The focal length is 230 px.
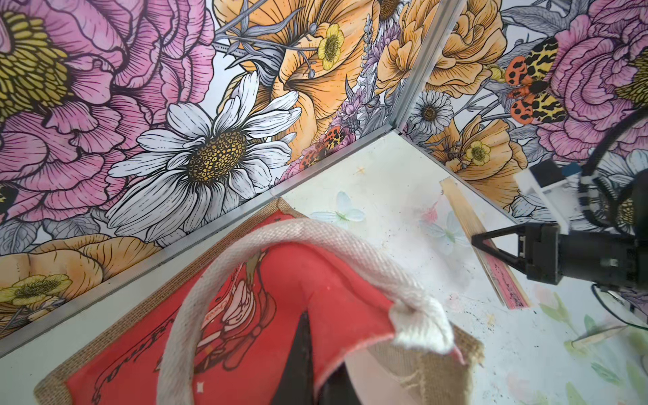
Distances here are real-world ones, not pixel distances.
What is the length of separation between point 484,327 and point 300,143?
47.1cm

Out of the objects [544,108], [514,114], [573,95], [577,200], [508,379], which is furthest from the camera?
[514,114]

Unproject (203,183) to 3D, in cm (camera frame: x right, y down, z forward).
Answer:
(-19.1, -2.1, 38.4)

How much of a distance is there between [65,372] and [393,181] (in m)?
0.633

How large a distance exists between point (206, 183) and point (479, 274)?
546 mm

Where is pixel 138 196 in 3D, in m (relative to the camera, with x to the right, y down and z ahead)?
(-0.253, 0.000, 0.322)

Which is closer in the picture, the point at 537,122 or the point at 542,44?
the point at 542,44

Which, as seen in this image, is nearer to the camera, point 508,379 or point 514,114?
point 508,379

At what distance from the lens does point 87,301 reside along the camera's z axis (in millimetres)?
351

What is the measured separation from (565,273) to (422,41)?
1.764 ft

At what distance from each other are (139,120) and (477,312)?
58.9 cm

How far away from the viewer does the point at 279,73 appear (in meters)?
0.347

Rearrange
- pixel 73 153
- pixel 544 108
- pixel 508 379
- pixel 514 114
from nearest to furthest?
pixel 73 153 → pixel 508 379 → pixel 544 108 → pixel 514 114

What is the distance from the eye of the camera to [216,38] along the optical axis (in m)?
0.264

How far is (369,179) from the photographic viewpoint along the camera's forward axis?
573 millimetres

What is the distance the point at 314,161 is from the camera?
0.592 metres

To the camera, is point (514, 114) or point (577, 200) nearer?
point (577, 200)

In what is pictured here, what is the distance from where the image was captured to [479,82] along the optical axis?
21.66 inches

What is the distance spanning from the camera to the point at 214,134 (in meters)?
0.341

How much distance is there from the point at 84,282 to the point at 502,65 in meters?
0.884

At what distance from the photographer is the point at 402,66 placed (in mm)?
582

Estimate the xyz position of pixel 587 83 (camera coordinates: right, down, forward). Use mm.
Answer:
(510, -198, 429)

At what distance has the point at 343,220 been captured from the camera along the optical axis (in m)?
0.491
